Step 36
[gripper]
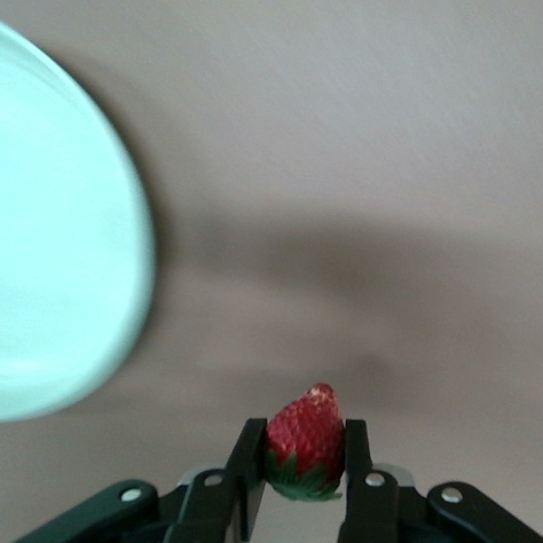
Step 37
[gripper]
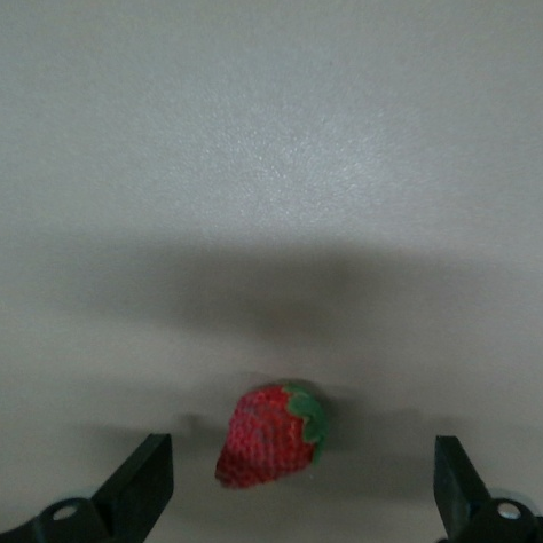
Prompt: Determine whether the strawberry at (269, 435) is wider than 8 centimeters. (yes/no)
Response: No

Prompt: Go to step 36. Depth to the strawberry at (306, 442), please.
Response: About 13.8 centimeters

